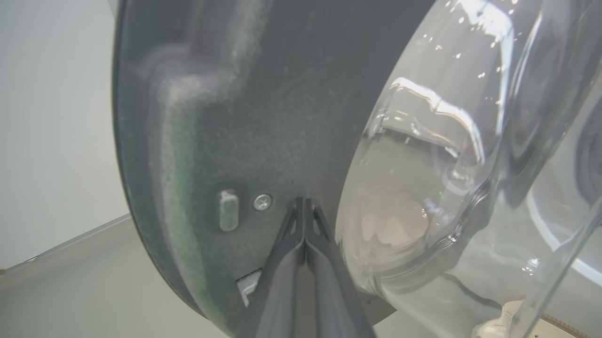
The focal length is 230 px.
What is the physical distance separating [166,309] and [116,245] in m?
0.268

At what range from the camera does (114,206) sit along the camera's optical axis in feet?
2.163

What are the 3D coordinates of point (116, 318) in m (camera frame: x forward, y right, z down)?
(0.489, -0.416, 0.306)

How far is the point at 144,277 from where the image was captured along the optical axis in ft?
1.854

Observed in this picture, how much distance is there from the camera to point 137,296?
1.720 feet

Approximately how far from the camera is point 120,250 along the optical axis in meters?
0.616

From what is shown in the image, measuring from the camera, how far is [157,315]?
496 mm

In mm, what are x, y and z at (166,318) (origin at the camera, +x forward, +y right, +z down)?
(493, -303, 305)

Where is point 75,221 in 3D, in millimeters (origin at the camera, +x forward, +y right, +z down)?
(611, -636, 113)

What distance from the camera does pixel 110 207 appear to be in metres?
0.654

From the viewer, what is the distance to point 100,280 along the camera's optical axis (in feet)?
1.803

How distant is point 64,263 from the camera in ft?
1.939

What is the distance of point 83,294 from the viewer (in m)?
0.526
